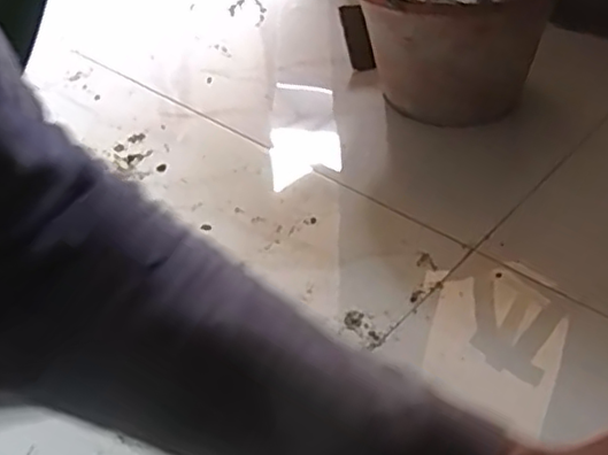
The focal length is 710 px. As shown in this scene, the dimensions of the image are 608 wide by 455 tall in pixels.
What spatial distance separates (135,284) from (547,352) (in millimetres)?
352

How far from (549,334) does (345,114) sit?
35.6cm

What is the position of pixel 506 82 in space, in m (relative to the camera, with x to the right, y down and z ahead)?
(0.211, -0.152, 0.712)

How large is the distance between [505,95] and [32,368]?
0.55 m

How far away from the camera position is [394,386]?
1.043 ft

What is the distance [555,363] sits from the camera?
53.3cm

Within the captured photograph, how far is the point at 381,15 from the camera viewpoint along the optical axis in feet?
2.20

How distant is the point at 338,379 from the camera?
0.31 metres

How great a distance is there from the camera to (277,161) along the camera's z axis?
716mm

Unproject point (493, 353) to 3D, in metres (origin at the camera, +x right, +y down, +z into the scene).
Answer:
(0.144, 0.092, 0.542)

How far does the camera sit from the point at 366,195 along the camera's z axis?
0.67 meters

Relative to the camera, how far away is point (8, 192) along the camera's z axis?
27.6 centimetres

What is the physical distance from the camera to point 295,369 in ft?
1.02

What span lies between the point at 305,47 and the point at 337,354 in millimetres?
670

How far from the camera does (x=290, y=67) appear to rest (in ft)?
2.92

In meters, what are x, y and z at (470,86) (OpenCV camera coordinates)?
(0.177, -0.150, 0.728)
